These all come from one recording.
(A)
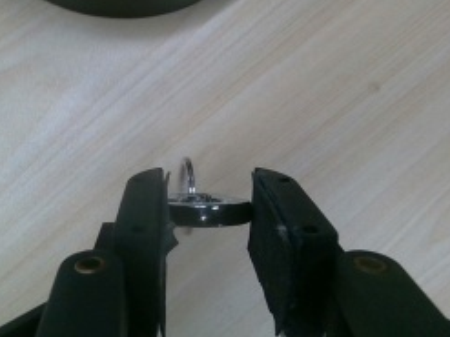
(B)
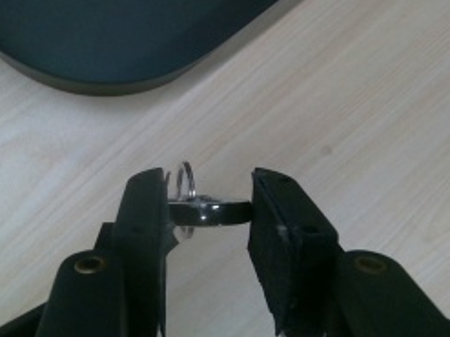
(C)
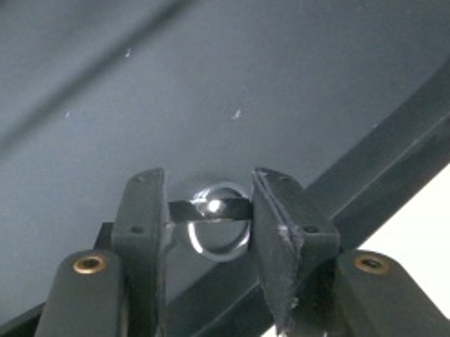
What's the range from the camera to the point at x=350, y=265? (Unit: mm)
In this image, the depth of the point at x=350, y=265 is roughly 76 millimeters.
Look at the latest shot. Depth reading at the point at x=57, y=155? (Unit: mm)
From the lens, the point at x=57, y=155 is about 138 millimeters away.
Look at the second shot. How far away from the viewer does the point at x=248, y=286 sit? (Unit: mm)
The distance between the camera and the point at x=248, y=286 comes out to 217 millimeters.
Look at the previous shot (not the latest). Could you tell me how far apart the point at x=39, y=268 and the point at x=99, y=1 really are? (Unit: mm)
The 3D distance between the point at x=39, y=268 and the point at x=99, y=1 comes to 137 millimeters.
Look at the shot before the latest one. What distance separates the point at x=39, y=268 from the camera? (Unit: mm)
The depth of the point at x=39, y=268 is 183 millimeters.
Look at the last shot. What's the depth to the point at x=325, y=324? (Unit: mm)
The distance between the camera and the point at x=325, y=324 comes out to 82 millimeters.
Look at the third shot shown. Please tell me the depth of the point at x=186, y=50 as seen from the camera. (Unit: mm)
The camera is separated from the point at x=186, y=50 by 155 millimeters.
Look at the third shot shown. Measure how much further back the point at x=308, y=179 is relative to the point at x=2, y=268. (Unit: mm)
The difference in camera distance, the point at x=308, y=179 minus the point at x=2, y=268, is 35 millimeters.
